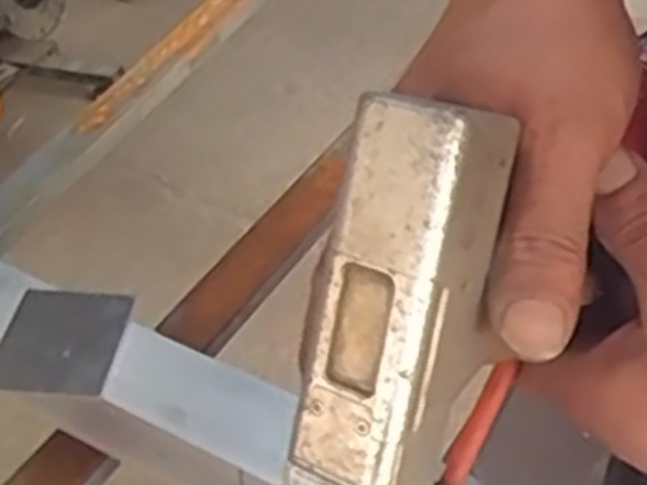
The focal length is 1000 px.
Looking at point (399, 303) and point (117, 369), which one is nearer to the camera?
point (399, 303)

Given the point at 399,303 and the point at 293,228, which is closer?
the point at 399,303

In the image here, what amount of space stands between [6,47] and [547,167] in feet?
7.08

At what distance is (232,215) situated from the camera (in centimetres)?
225.7

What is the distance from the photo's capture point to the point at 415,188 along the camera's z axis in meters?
0.25

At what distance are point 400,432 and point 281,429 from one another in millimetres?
241

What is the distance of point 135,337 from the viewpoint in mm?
529

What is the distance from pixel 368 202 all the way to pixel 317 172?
551mm

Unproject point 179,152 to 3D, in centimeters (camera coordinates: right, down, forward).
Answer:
(-31.9, -20.0, 220.8)

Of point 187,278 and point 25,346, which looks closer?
point 25,346

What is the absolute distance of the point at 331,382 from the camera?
0.27 meters

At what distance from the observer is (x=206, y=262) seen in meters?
2.17

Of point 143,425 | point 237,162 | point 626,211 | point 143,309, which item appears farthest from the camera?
point 237,162

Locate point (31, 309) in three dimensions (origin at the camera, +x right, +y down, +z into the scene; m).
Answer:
(-0.161, 0.037, 0.550)

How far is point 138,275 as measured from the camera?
2034mm

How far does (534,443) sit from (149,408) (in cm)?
18.7

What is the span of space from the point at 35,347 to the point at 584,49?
0.36m

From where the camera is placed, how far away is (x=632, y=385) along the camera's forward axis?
0.976 ft

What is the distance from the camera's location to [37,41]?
234.2cm

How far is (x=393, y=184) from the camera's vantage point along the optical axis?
0.825ft

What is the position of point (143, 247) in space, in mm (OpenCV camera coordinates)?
(-373, 11, 2060)

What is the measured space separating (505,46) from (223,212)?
6.509 ft

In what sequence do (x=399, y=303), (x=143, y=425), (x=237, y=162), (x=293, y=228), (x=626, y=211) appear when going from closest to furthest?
(x=399, y=303)
(x=626, y=211)
(x=143, y=425)
(x=293, y=228)
(x=237, y=162)
